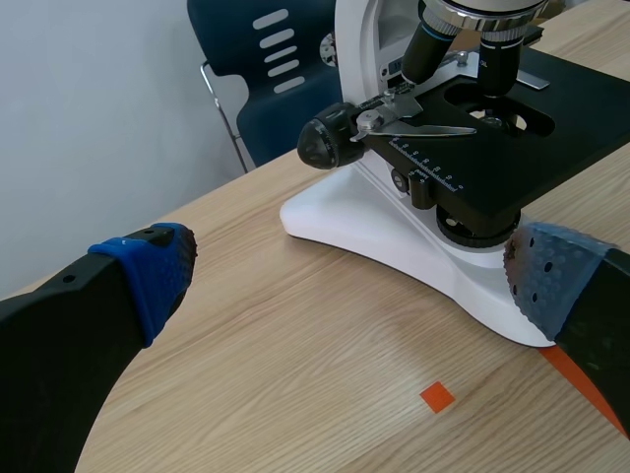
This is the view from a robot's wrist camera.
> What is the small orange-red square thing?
It looks like a small piece of tape or a sticker on the tabletop.
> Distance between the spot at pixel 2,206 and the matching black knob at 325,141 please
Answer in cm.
82.9
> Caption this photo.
Gripper approaching a microscope on a table
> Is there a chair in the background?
Yes, a dark blue one.
